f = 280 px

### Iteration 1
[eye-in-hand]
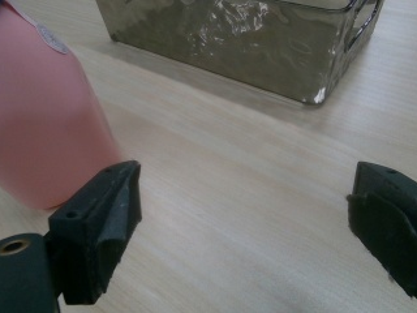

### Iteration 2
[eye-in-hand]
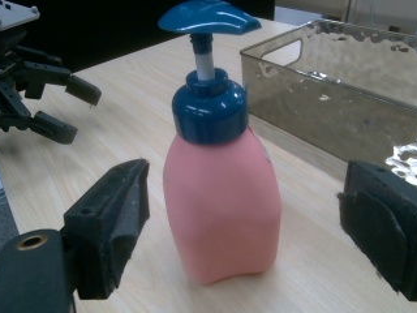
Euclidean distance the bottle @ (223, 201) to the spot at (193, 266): 6.0 centimeters.
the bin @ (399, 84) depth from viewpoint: 33.8 centimeters.
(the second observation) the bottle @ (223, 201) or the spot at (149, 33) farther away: The spot at (149, 33).
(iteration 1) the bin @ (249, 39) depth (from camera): 21.7 centimeters.
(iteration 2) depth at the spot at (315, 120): 27.6 centimeters.
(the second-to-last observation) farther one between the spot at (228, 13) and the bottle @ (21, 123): The spot at (228, 13).
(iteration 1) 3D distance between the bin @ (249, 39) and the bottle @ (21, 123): 16.3 centimeters.
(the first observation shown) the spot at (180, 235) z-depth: 16.9 centimeters.
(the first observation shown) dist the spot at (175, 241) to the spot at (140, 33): 22.4 centimeters.
